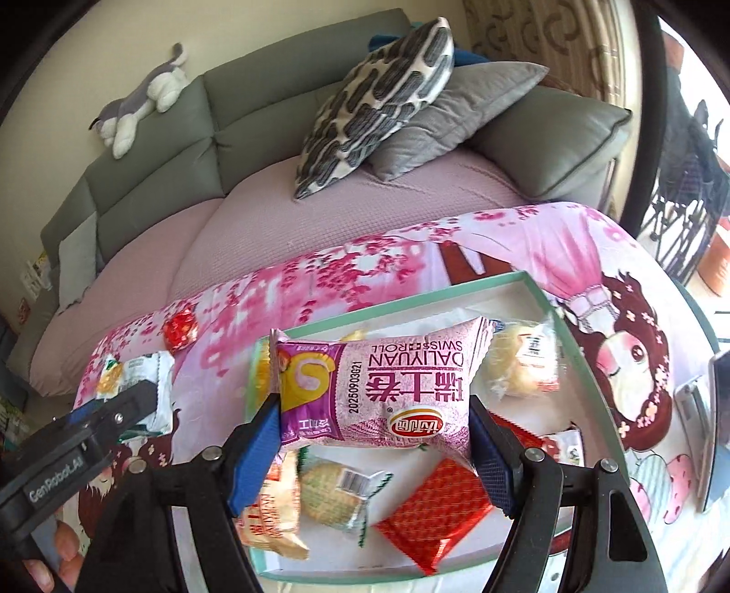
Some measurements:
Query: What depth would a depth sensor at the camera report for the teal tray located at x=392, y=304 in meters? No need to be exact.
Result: 0.27 meters
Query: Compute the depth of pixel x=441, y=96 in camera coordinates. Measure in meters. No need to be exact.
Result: 0.38 meters
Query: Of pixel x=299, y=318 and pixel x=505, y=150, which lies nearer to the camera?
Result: pixel x=299, y=318
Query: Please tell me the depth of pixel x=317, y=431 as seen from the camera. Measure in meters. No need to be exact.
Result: 0.10 meters
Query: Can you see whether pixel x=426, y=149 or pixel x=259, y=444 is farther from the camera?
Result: pixel x=426, y=149
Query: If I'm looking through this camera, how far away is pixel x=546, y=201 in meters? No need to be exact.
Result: 0.37 meters
